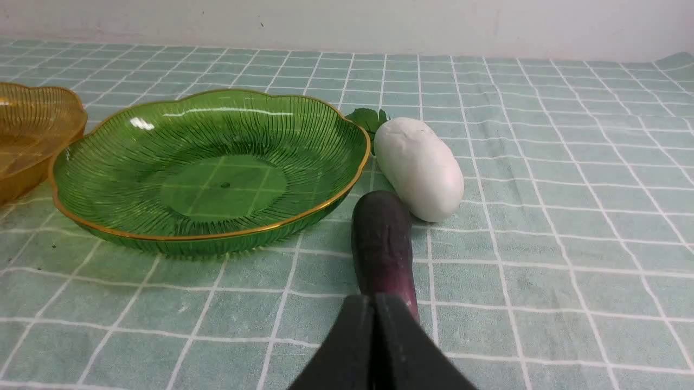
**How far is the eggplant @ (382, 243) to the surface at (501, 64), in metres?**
0.503 m

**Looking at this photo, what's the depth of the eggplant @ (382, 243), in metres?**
0.315 m

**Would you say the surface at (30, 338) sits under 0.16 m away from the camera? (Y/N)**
N

